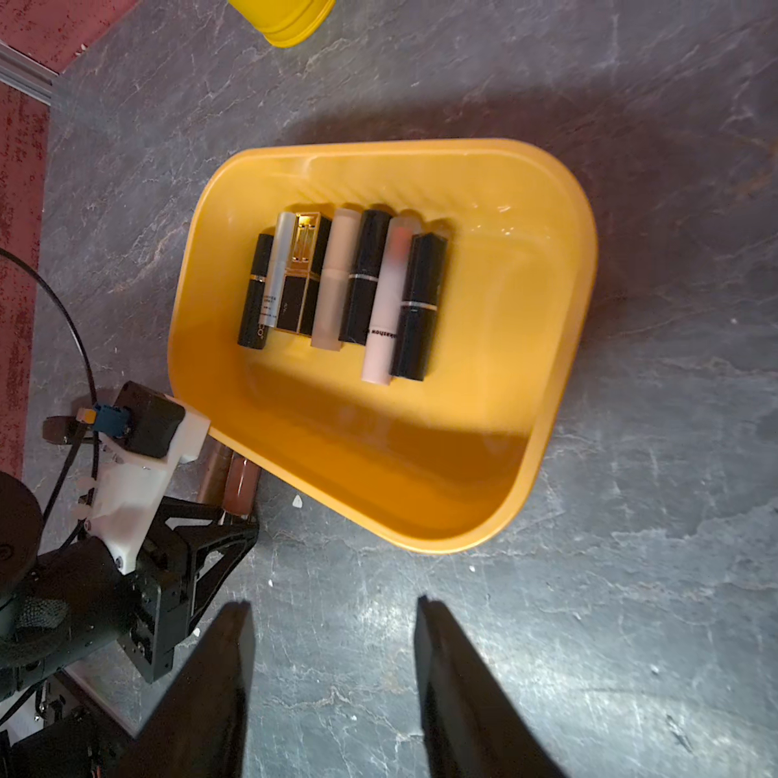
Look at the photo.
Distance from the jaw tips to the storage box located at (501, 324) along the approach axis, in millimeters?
159 mm
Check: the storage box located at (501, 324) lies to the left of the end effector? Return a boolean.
false
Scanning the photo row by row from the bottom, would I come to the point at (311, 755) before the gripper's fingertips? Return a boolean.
true
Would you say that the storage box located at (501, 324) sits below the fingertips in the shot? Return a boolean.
false
